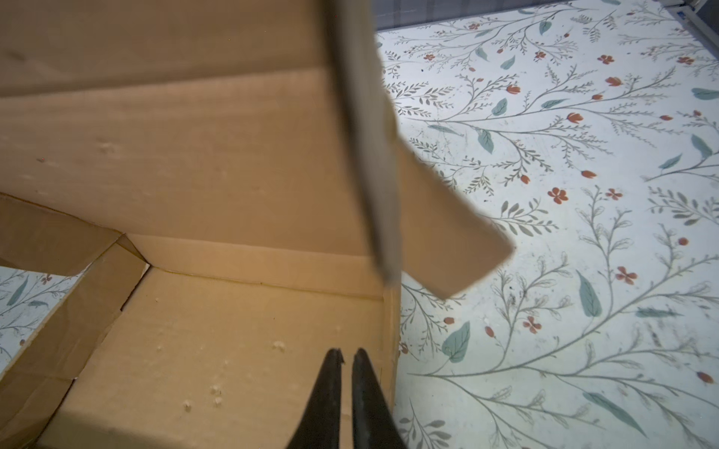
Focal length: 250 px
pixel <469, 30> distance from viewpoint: 0.39 m
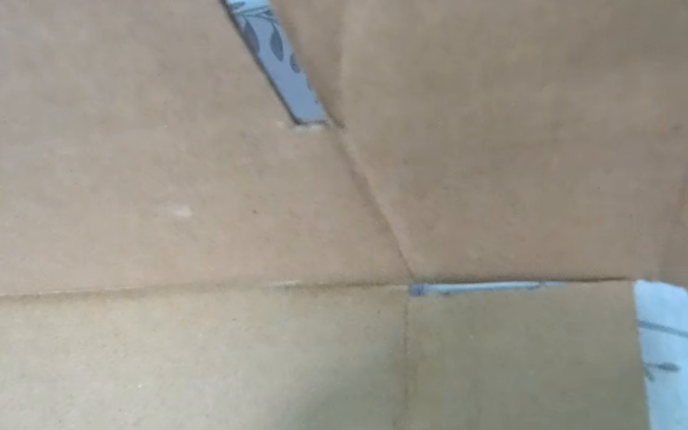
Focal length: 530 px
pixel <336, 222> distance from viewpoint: 0.11 m
